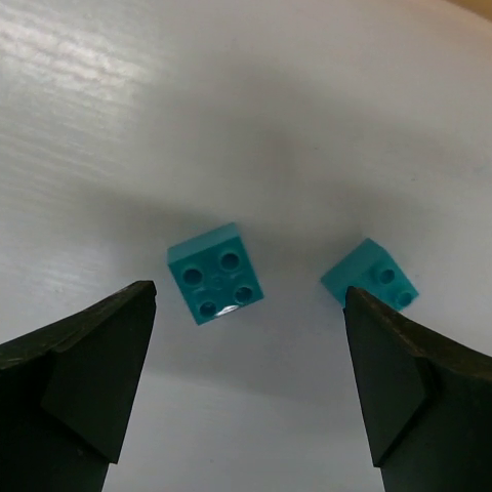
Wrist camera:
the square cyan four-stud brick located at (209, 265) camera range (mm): 163
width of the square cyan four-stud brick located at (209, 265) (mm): 31
